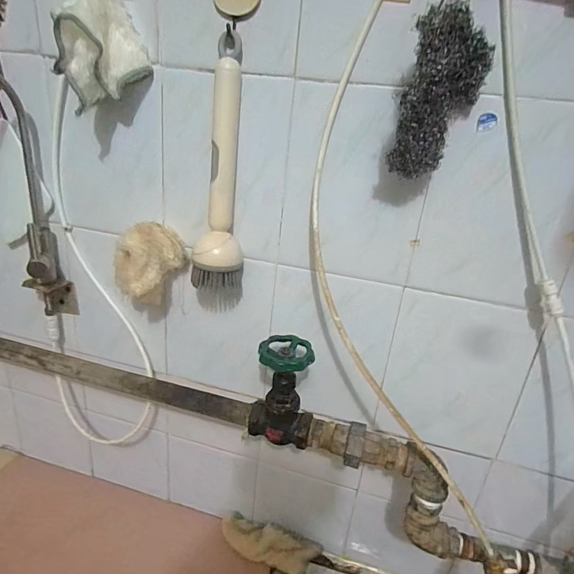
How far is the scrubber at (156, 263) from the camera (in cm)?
47.6
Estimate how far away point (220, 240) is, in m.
0.410
